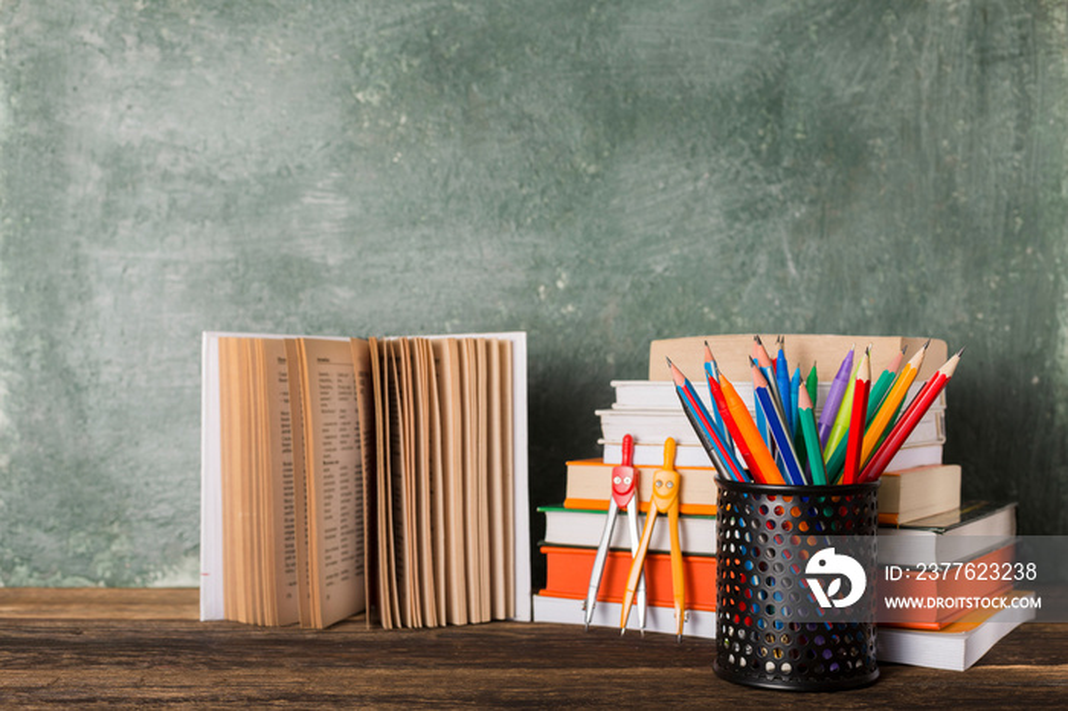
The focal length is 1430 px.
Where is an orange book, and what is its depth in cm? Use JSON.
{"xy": [617, 572], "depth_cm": 82.8}
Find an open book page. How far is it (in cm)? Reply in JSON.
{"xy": [383, 485], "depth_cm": 81.9}
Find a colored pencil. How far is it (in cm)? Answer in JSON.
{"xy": [858, 420], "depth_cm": 70.8}
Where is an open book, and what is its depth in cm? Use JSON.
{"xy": [365, 479], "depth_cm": 81.8}
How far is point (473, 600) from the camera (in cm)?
84.0
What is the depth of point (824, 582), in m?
0.71
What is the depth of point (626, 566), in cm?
82.5
